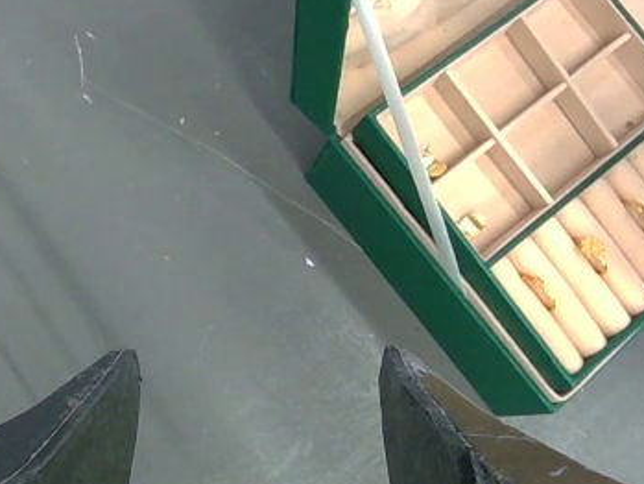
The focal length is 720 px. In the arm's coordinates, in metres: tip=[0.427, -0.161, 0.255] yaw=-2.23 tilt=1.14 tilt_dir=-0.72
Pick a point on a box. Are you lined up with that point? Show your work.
Box: pixel (600, 98)
Spot straight below the gripper: (202, 433)
Gap right in the image ~ 0.201 m
Gap up in the image ~ 0.166 m
Image right, in the arm's axes = (cos(yaw), sin(yaw)) = (cos(-2.23), sin(-2.23)) = (-0.612, -0.790)
Image up, in the arm's axes = (-sin(yaw), cos(yaw)) = (0.790, -0.612)
Move = gap right * image right + gap up * image up = 0.201 * (-0.612, -0.790) + 0.166 * (0.790, -0.612) = (0.008, -0.260) m
New position = tip + move = (0.427, -0.161) + (0.008, -0.260) = (0.435, -0.421) m
Distance to move = sqrt(0.008**2 + (-0.260)**2) = 0.260 m
Lined up (within 0.02 m)? 0.260 >= 0.02, so no
